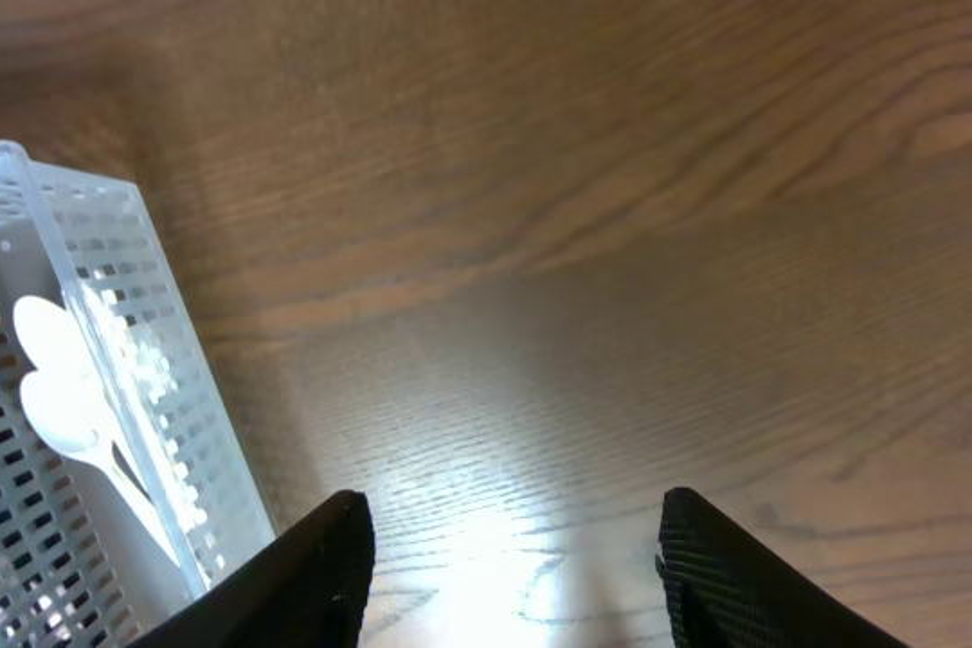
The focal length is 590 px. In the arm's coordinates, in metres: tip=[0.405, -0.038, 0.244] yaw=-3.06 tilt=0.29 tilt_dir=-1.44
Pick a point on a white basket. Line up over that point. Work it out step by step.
White basket: at (56, 575)
Going straight down, the gripper lands at: (513, 322)
Error right in the image ~ -0.263 m
Error up in the image ~ -0.146 m
Image right, in the arm's axes = (cos(yaw), sin(yaw)) = (cos(-3.06), sin(-3.06)) = (-0.997, -0.082)
Image up, in the arm's axes = (-sin(yaw), cos(yaw)) = (0.082, -0.997)
Move = error right * image right + error up * image up = -0.263 * (-0.997, -0.082) + (-0.146) * (0.082, -0.997) = (0.250, 0.167) m
Goal = tip + move = (0.405, -0.038) + (0.250, 0.167) = (0.655, 0.129) m
Distance to move = sqrt(0.250**2 + 0.167**2) = 0.301 m
Lined up already (within 0.02 m)? 0.301 >= 0.02, so no
